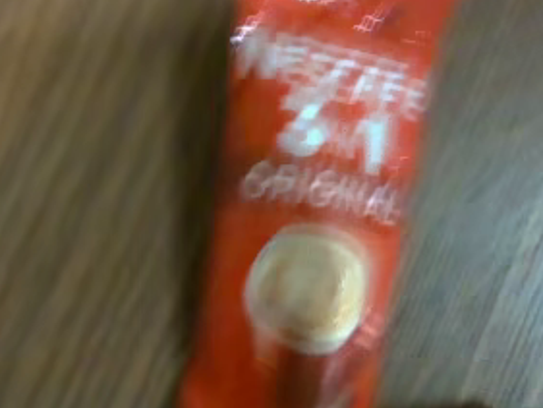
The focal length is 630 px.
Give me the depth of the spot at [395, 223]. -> 3.8 inches.
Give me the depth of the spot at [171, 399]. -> 4.0 inches.
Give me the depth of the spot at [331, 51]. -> 3.7 inches.
